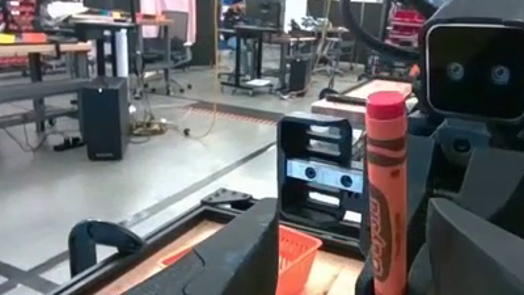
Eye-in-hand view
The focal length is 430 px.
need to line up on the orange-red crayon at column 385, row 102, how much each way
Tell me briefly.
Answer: Approximately 0.4 cm right and 3.3 cm up.
